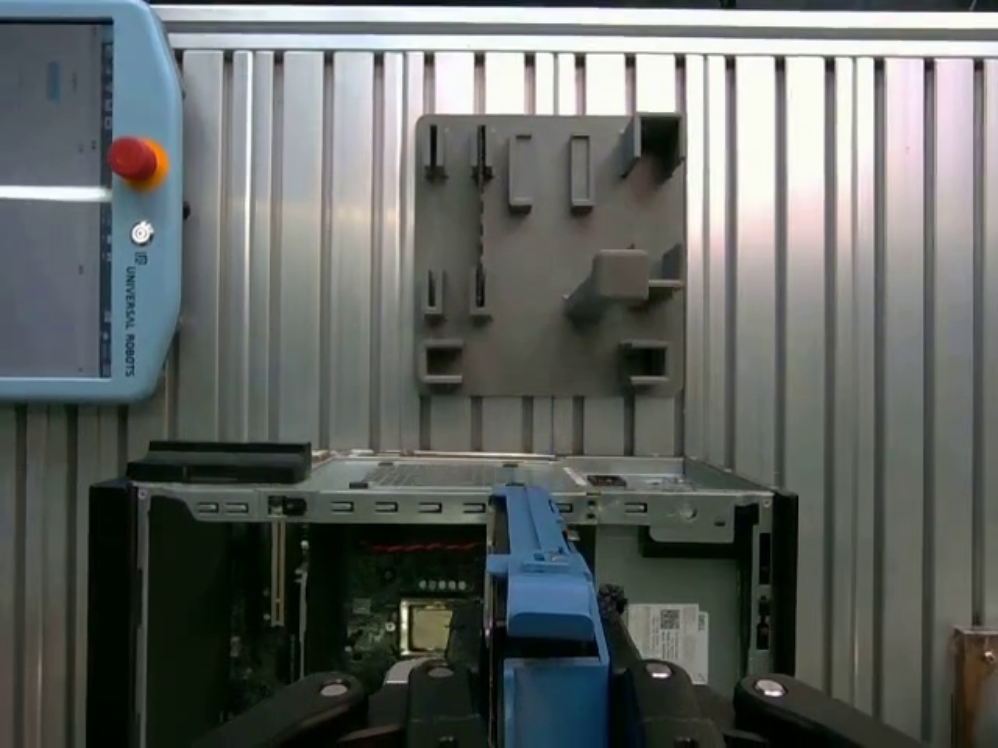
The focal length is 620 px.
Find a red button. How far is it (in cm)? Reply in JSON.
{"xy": [133, 159], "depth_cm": 42.1}
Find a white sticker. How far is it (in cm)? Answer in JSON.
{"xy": [666, 631], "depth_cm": 32.6}
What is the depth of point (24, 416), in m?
0.483
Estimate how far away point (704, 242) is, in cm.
48.3
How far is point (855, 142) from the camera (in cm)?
48.5
